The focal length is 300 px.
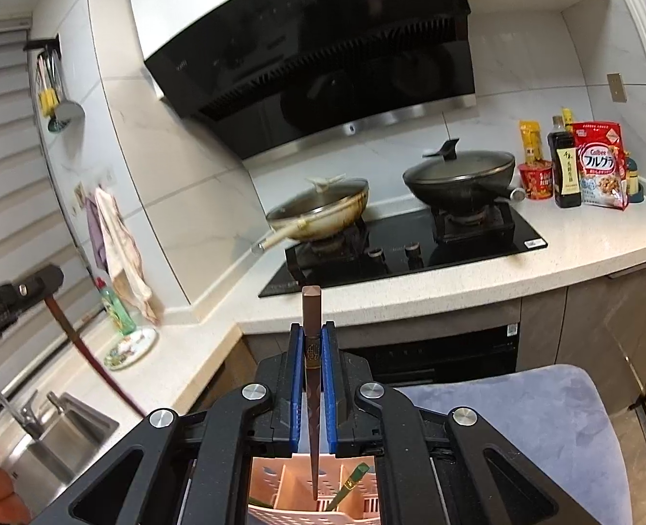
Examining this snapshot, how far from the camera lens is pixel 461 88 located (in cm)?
75.5

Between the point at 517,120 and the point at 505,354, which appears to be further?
the point at 517,120

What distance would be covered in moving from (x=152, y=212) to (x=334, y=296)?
52.1cm

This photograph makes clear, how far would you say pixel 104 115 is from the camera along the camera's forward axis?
0.566m

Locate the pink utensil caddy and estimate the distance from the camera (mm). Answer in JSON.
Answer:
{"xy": [312, 505], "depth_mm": 266}

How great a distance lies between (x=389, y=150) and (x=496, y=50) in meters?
0.578

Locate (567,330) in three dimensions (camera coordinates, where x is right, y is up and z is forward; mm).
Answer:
(579, -161, 521)

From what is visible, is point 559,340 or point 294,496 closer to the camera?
point 294,496

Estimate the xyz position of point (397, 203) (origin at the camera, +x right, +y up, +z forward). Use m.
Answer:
(0.274, 0.217, 1.063)

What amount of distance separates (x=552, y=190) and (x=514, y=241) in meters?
0.371

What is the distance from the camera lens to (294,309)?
0.698 m

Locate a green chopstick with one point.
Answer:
[351,486]

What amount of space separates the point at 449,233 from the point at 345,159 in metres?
0.498

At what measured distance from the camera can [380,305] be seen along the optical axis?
600 mm

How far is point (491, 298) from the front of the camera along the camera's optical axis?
527 millimetres

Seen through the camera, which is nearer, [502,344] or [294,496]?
[294,496]

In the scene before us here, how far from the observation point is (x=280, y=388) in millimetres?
81

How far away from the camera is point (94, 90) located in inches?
21.06

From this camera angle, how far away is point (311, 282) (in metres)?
0.785
